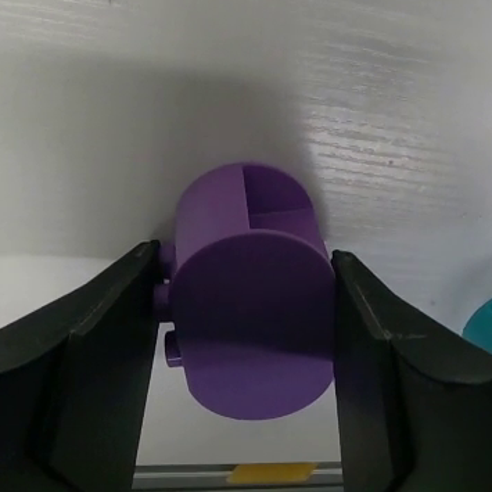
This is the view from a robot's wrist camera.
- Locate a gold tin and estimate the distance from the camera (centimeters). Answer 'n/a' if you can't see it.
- n/a
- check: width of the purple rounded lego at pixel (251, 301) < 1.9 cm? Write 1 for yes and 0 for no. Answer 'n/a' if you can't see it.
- 0
